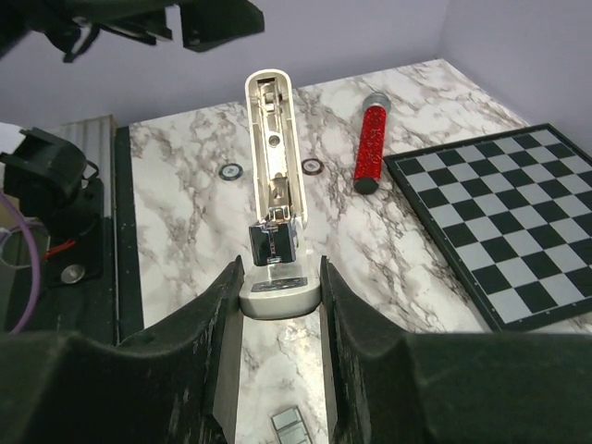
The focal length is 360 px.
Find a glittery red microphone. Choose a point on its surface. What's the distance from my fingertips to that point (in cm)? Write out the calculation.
Where the fingertips would meet: at (283, 272), depth ≈ 14.9 cm
Glittery red microphone: at (376, 104), depth ≈ 64.4 cm
Ahead = object depth - fingertip depth = 64.4 - 14.9 = 49.5 cm
Right of the fingertips ≈ 14.6 cm
Down from the fingertips ≈ -23.3 cm
Straight-line distance = √(ahead² + right² + down²) = √(49.5² + 14.6² + (-23.3)²) = 56.6 cm
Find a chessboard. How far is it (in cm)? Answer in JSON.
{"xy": [502, 201], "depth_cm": 51.7}
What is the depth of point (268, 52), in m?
0.726
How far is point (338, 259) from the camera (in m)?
0.486
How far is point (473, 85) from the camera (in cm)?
75.7
